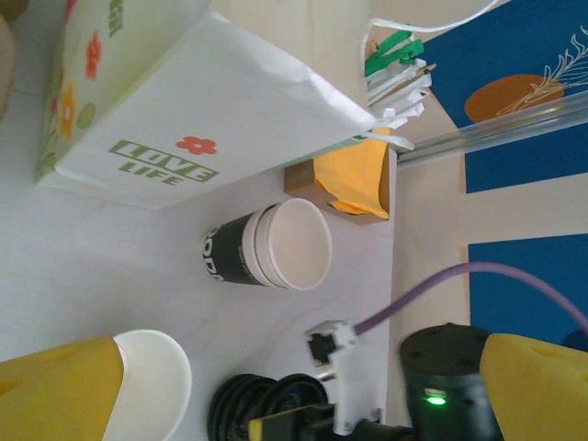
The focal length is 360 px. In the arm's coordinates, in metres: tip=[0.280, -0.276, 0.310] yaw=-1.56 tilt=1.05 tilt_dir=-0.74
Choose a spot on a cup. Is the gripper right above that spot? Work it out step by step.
Cup: at (278, 247)
Going straight down, the gripper lands at: (14, 326)
Gap right in the picture ≈ 0.156 m
Gap up in the picture ≈ 0.063 m
Picture right, in the arm's axes = (cos(yaw), sin(yaw)) = (cos(-1.56), sin(-1.56)) = (0.011, -1.000)
Picture up, in the arm's axes = (-sin(yaw), cos(yaw)) = (1.000, 0.011)
Move = gap right * picture right + gap up * picture up = 0.156 * (0.011, -1.000) + 0.063 * (1.000, 0.011) = (0.065, -0.155) m
New position = tip + move = (0.280, -0.276) + (0.065, -0.155) = (0.345, -0.431) m
Length of the move = sqrt(0.065^2 + (-0.155)^2) = 0.168 m
Lined up (within 0.02 m)? 0.168 >= 0.02, so no
